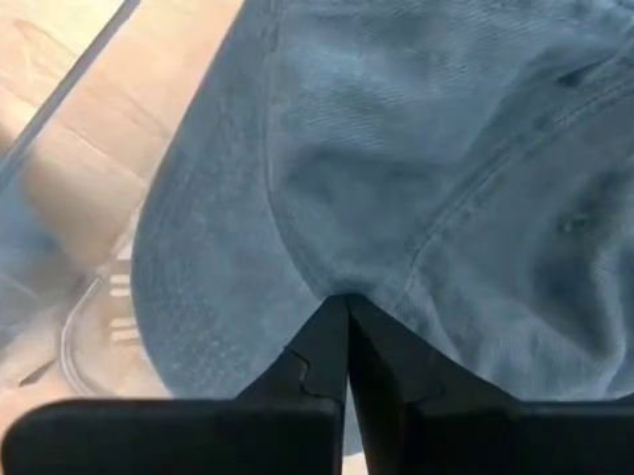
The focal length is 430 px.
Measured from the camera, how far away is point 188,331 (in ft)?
0.407

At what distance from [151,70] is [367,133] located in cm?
7.2

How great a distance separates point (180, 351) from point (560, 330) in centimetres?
12.1

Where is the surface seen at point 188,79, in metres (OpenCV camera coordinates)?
(-0.041, -0.050, 0.135)

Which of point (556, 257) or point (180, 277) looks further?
point (556, 257)

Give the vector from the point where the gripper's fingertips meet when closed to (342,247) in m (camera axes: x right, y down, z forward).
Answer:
(0.001, -0.016, 0.014)

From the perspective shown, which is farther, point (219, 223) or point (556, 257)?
point (556, 257)

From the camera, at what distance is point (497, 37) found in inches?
4.87

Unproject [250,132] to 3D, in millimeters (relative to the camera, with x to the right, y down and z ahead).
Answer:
(-18, -28, 114)

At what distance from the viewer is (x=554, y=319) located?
142 millimetres

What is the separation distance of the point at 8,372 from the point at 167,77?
0.106 metres

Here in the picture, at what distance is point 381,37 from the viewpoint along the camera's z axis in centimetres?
11.6

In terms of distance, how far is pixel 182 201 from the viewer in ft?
0.386

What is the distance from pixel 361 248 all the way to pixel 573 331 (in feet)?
0.257

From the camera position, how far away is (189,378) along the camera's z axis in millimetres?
126

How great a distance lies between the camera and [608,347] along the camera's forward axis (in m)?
0.140

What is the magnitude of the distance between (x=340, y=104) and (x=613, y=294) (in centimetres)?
10.8

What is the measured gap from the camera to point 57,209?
0.423ft

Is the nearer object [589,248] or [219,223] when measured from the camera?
[219,223]

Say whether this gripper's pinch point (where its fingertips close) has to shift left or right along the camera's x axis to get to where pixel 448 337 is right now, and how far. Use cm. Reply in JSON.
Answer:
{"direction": "right", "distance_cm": 3.5}

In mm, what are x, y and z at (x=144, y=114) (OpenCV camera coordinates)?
(-55, -39, 134)

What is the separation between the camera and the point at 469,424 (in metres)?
0.043

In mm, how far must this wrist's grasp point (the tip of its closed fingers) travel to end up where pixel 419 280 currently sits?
35

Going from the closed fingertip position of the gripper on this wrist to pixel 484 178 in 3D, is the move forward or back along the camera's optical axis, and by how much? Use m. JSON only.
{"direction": "forward", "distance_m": 0.028}

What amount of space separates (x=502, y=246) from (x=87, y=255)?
0.132 meters
